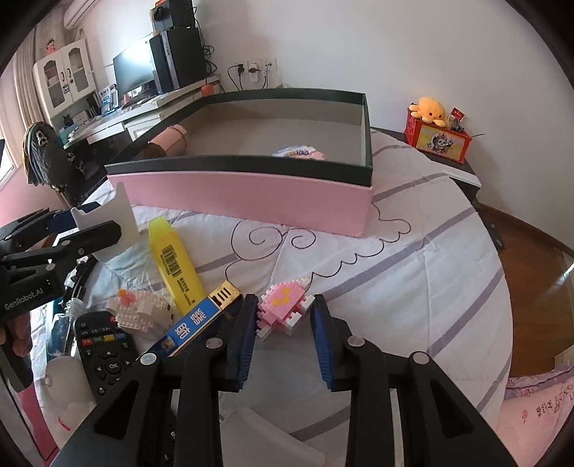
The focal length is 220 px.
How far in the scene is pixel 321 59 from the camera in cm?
83.2

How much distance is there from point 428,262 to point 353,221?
0.219 ft

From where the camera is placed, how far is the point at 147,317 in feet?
0.36

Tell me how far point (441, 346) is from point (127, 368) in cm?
19.3

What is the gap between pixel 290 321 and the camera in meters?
0.10

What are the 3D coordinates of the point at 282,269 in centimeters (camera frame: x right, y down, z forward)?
(0.0, 1.6, 14.8)

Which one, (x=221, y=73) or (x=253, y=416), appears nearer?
(x=253, y=416)

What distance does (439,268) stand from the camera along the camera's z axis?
0.13 metres

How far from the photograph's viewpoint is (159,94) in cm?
85.4

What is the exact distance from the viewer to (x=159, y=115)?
757 millimetres

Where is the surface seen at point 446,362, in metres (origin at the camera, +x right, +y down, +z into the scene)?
(0.099, 0.070, 0.092)

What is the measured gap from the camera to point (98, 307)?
0.442 feet

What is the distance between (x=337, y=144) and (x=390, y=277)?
188 mm

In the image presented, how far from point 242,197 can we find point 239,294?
77 mm

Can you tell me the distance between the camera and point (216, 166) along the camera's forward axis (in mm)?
150

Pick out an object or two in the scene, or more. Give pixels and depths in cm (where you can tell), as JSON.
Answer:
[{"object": "white block model", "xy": [138, 309], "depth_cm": 10.6}, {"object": "yellow marker", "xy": [176, 262], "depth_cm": 14.5}, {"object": "black remote", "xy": [104, 356]}, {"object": "pink block toy", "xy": [283, 311], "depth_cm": 10.2}]

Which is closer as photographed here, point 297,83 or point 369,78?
point 369,78
